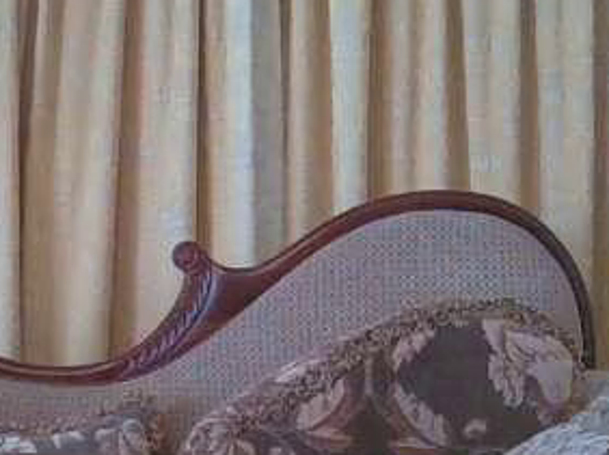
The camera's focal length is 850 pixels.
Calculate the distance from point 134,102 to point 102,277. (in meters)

roughly 0.485 m

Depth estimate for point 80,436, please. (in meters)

I'd say 1.495 m.

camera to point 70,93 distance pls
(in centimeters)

227.8 cm from the camera.

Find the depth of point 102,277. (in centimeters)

I'd say 222.7 cm.

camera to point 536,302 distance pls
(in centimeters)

Somewhere near 174.1 cm.

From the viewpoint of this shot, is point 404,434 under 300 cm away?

Yes.

